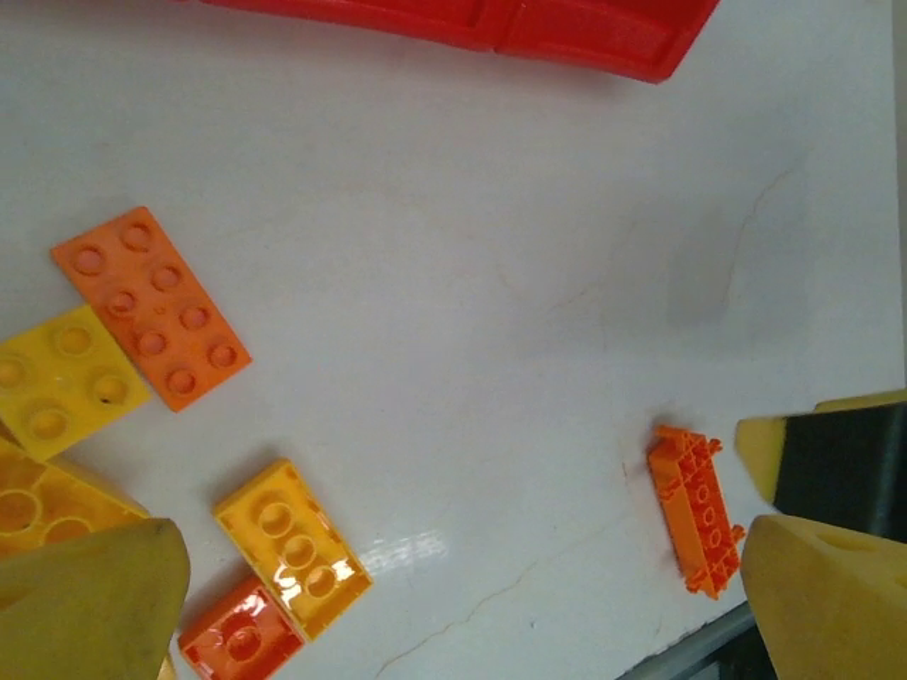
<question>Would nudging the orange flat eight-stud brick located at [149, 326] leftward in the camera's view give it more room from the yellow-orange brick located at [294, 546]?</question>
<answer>yes</answer>
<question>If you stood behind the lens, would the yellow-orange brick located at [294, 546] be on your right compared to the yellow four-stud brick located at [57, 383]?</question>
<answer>yes</answer>
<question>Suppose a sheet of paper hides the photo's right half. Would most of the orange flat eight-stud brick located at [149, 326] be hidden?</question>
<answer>no</answer>
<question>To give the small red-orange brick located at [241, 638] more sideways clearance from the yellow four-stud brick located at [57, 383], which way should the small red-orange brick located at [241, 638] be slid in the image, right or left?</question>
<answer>right</answer>
